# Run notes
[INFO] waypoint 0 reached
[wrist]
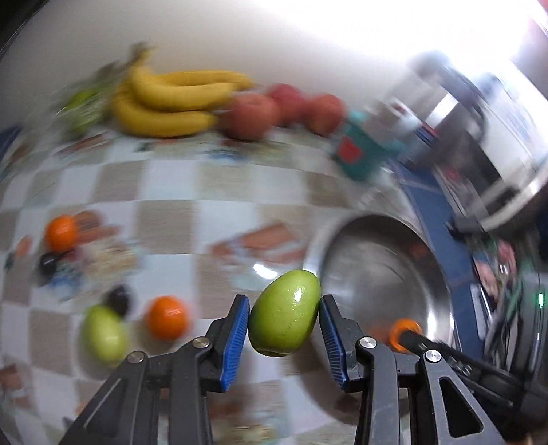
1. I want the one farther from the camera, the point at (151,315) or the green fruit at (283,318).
the point at (151,315)
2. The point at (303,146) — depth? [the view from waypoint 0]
34.3 centimeters
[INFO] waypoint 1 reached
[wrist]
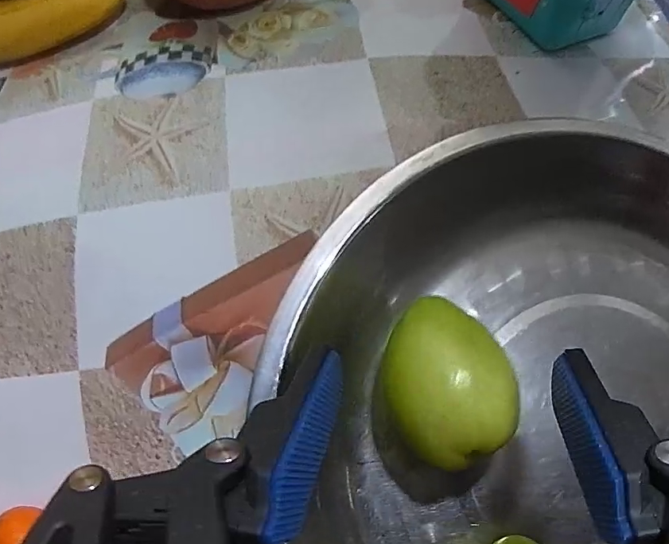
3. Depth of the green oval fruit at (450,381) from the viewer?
12.7 centimeters
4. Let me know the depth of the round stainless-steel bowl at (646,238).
17.4 centimeters
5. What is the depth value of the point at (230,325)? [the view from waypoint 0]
8.6 centimeters
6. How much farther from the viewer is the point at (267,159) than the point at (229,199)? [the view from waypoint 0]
5.3 centimeters
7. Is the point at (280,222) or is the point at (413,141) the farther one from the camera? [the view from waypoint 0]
the point at (413,141)
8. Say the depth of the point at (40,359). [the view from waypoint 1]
16.2 centimeters
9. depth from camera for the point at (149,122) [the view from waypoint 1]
19.9 centimeters
